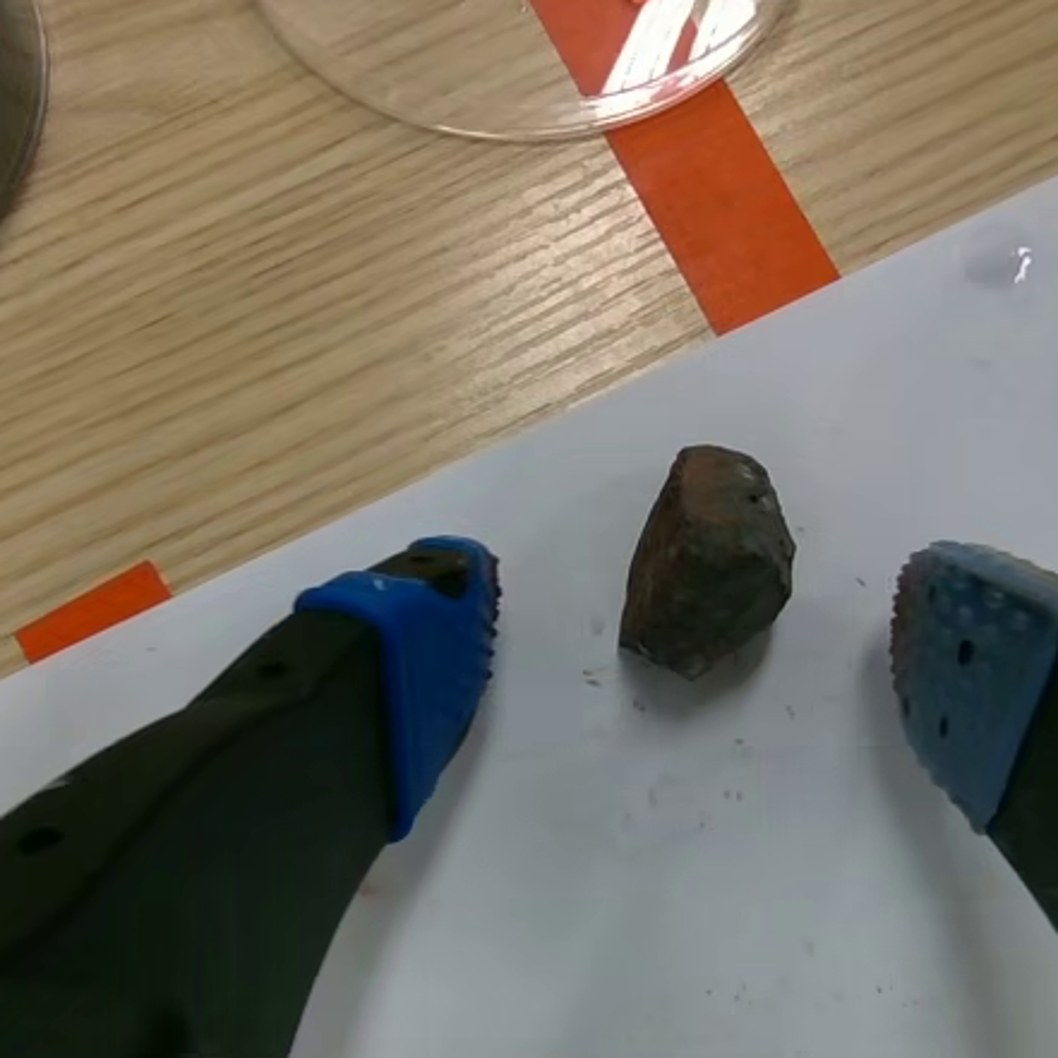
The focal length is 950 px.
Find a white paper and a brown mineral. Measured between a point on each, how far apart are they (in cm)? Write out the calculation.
White paper: at (776, 941), depth ≈ 11.9 cm
Brown mineral: at (704, 562), depth ≈ 10.7 cm
Offset in the image plane ≈ 4.9 cm
Depth offset = 11.9 − 10.7 = 1.2 cm
Straight-line distance = √(offset in the image plane² + depth offset²) = √(4.9² + 1.2²) = 5.0 cm
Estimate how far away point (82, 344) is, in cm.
12.9
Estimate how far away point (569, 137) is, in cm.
13.6
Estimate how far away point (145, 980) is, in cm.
7.0
